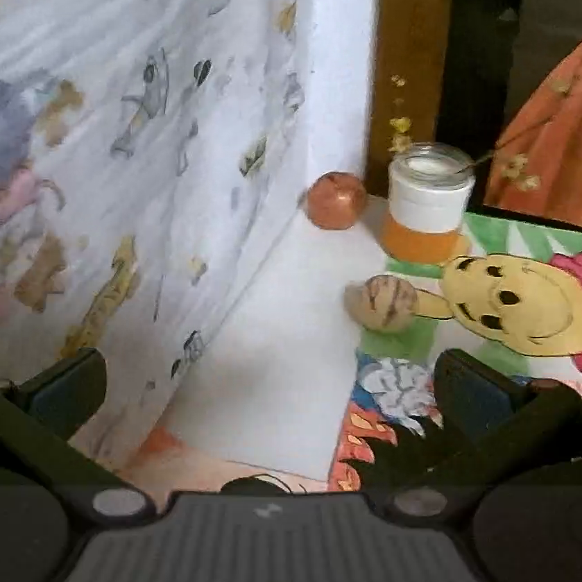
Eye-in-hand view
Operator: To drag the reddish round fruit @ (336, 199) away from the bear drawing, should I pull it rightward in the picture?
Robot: no
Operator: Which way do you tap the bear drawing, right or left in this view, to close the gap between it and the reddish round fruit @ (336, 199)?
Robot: left
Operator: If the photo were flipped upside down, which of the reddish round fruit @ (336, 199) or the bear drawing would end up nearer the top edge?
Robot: the bear drawing
